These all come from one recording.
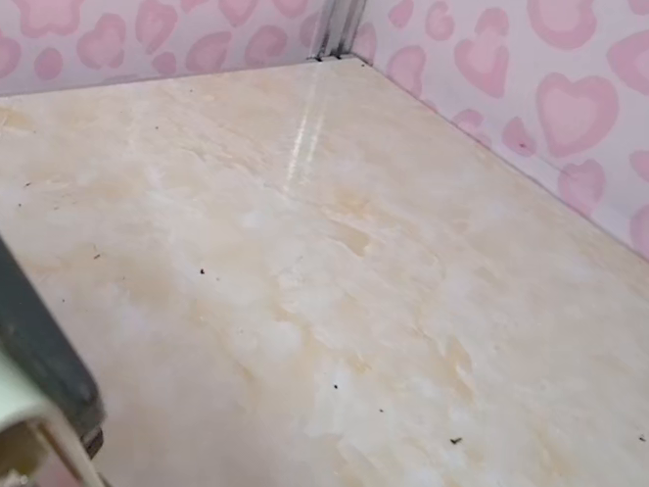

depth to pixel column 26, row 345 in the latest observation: 77 mm.
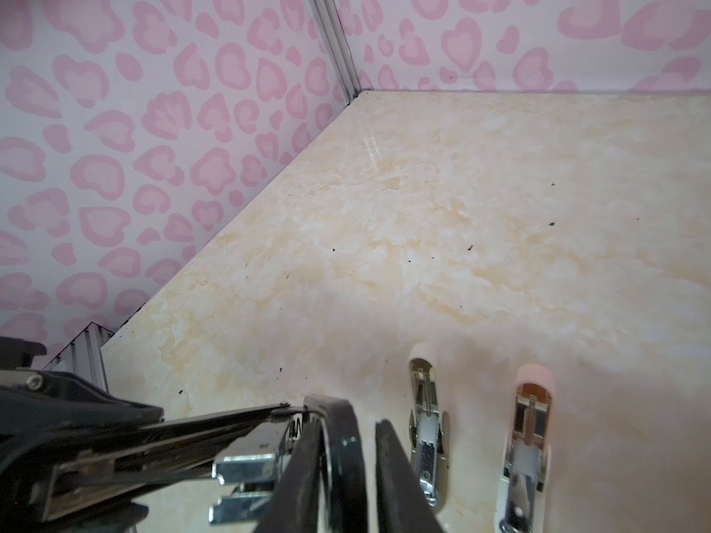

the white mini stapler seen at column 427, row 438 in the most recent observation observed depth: 228 mm.
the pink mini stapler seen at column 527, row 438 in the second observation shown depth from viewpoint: 198 mm.
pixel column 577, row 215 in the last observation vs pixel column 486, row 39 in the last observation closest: Pixel column 577, row 215 in the last observation.
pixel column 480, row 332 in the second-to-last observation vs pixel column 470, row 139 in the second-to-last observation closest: Pixel column 480, row 332 in the second-to-last observation.
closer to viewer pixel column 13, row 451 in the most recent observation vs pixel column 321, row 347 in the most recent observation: Pixel column 13, row 451 in the most recent observation.
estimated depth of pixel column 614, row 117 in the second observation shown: 366 mm.
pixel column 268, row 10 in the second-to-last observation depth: 813 mm.
